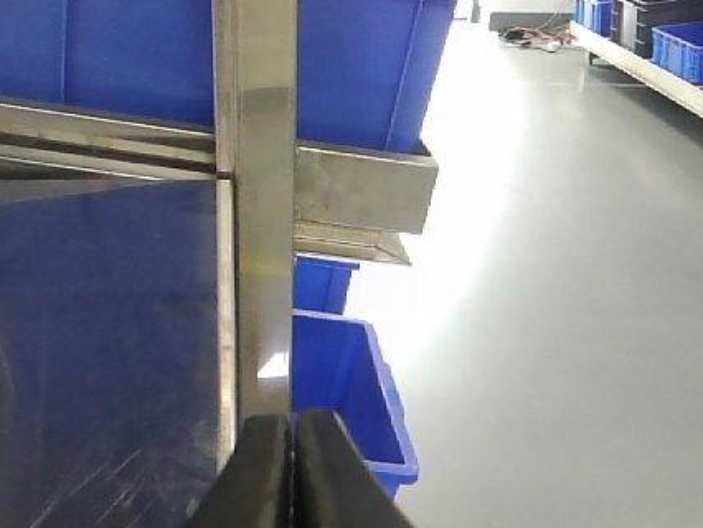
| spatial distance pixel (345, 117) to pixel (311, 360) (m) | 0.67 |
| spatial distance pixel (233, 480) to pixel (464, 385) (m) | 1.70 |
| spatial distance pixel (670, 322) to pixel (514, 259) (m) | 0.44 |
| front-most of pixel (345, 117), pixel (311, 360) | pixel (345, 117) |
| pixel (514, 259) minus pixel (233, 480) depth (m) | 2.20 |
